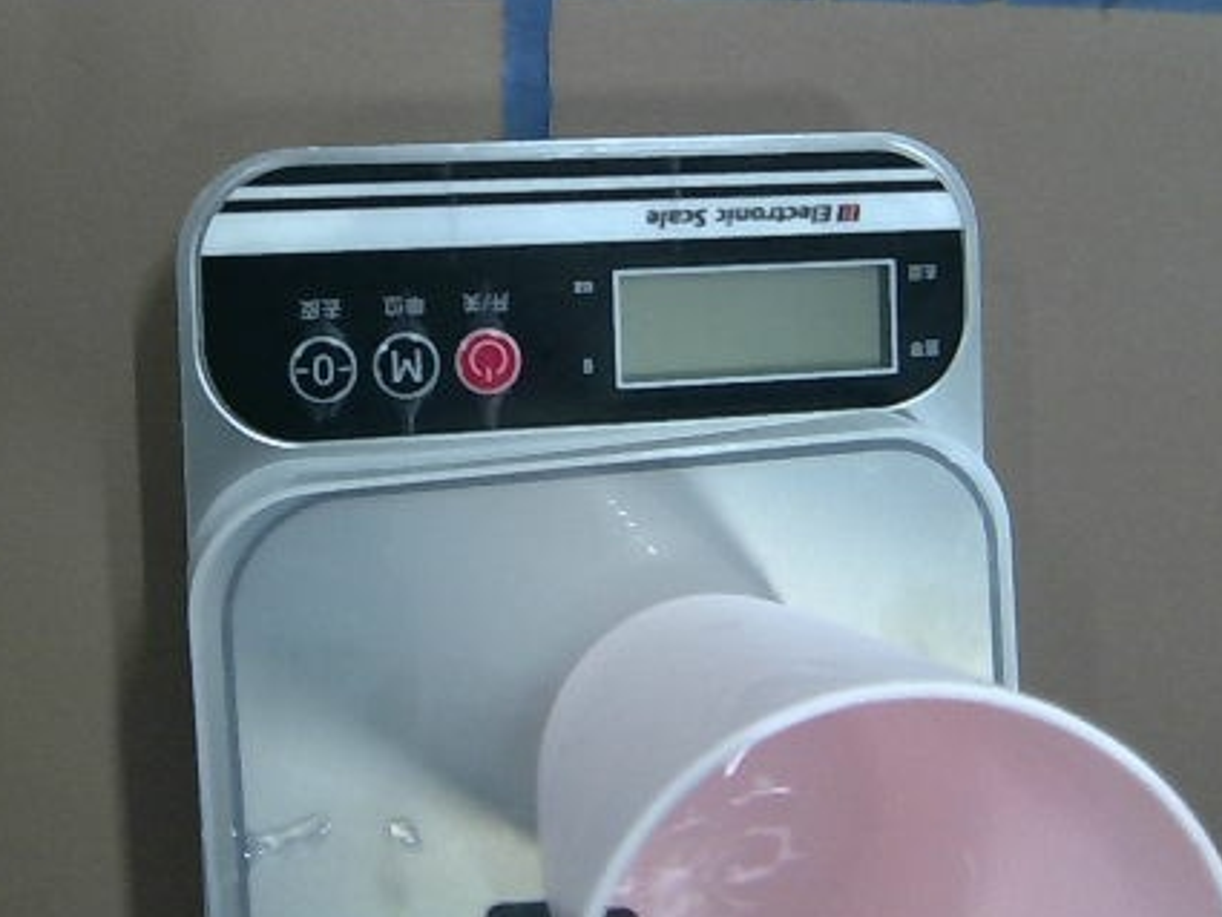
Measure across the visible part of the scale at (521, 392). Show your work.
Physical size ≈ 14.4 cm
Opposite edges: (191, 558), (1007, 528)
Size in the image = sqrt((1007 - 191)^2 + (558 - 528)^2) = 817 px
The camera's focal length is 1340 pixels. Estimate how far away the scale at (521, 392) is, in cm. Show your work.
Distance from the camera = focal length * physical size / size in the image = 1340 * 14.4 / 817 = 23.6 cm
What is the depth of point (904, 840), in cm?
21.4
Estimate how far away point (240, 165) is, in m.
0.232
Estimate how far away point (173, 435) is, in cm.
24.8
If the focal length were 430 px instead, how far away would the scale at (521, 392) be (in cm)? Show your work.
Distance from the camera = focal length * physical size / size in the image = 430 * 14.4 / 817 = 7.6 cm
